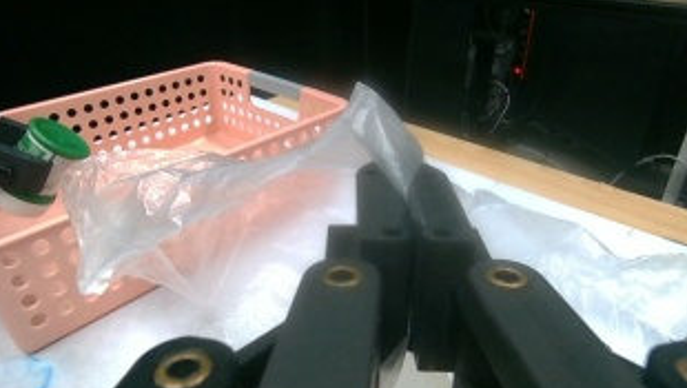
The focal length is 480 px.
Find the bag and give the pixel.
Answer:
[377,138]

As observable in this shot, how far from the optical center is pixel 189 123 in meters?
0.53

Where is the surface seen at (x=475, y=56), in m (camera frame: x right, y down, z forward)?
(0.511, -0.531, 1.834)

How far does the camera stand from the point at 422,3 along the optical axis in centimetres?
136.7

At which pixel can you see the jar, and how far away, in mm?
[60,140], 309 mm

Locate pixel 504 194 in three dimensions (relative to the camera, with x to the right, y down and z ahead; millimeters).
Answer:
(149, 0, 440)

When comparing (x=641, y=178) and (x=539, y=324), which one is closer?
(x=539, y=324)

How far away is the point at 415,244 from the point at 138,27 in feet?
4.26

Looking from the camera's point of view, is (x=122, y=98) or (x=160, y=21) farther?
(x=160, y=21)

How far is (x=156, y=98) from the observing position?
49.6 cm

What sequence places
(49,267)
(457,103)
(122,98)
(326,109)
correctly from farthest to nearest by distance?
1. (457,103)
2. (122,98)
3. (326,109)
4. (49,267)

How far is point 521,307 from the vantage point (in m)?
0.06

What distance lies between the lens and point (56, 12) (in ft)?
3.41

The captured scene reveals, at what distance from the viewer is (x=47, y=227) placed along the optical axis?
262 millimetres

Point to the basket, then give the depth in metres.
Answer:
(167,109), 0.508 metres

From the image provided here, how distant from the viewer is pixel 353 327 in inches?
2.40

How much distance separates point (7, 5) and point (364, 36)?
35.25 inches

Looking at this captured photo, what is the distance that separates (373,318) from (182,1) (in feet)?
4.51

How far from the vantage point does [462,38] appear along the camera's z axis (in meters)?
1.59

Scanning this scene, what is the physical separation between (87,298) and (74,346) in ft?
0.10
